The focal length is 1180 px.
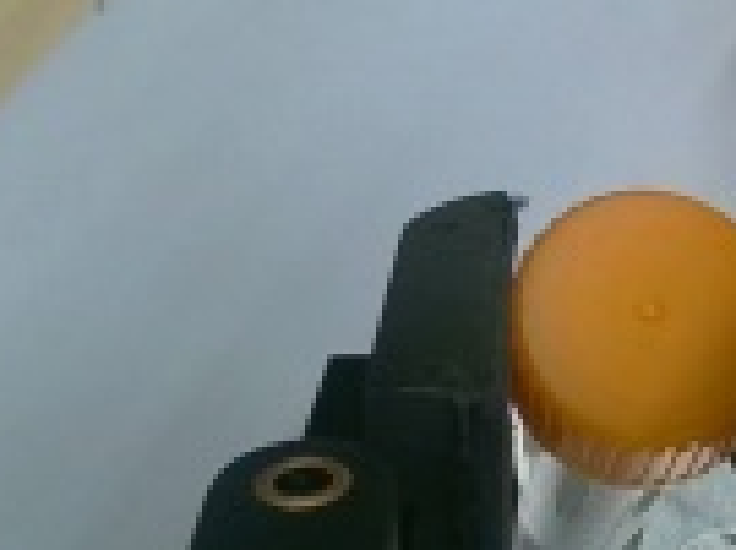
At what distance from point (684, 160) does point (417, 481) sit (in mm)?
190

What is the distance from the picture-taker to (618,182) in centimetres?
25.0

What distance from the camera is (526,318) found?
3.50 inches

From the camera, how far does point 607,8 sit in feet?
0.870

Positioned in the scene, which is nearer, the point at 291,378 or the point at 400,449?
the point at 400,449

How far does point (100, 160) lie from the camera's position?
0.837ft

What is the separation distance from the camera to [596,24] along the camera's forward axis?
0.866ft

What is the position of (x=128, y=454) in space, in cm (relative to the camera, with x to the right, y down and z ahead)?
(-4.4, 3.4, 23.2)

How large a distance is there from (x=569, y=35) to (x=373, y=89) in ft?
0.153

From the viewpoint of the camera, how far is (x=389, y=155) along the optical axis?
0.254 meters

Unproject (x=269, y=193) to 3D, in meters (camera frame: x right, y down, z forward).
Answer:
(-0.020, -0.017, 0.251)

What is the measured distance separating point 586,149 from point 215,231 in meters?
0.080

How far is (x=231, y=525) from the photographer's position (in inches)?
2.75

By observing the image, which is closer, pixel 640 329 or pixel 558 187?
pixel 640 329

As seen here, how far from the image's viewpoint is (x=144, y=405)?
0.236 m

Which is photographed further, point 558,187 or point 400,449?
point 558,187

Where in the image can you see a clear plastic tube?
(646, 334)

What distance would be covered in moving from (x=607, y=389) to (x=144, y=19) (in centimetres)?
20.5
